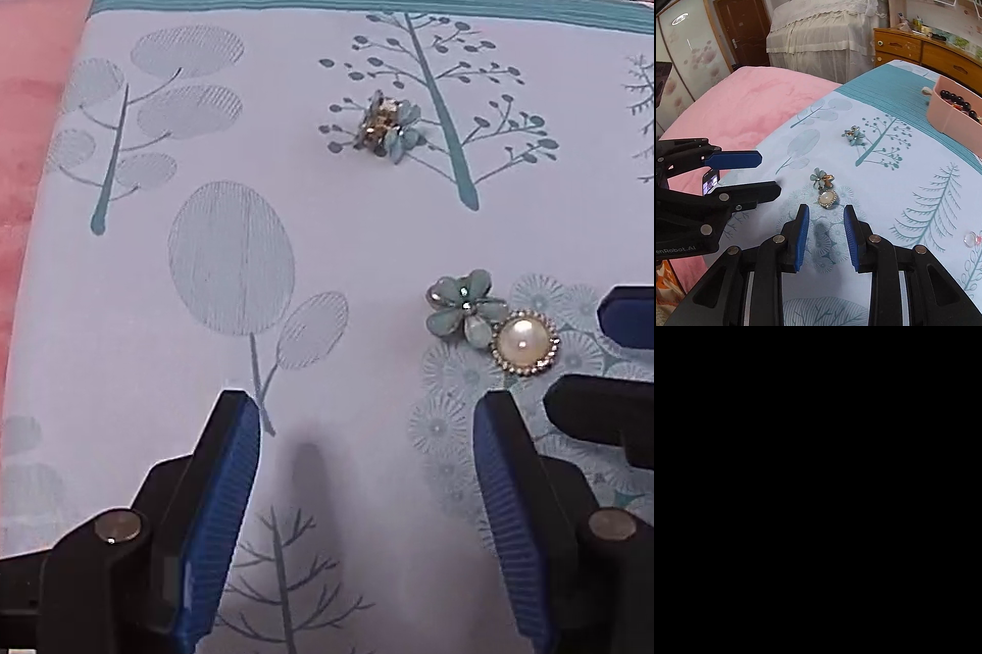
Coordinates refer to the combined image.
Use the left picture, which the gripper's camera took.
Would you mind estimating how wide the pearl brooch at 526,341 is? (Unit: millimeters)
About 20 mm.
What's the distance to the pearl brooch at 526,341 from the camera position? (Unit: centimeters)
Its depth is about 18.8 cm.
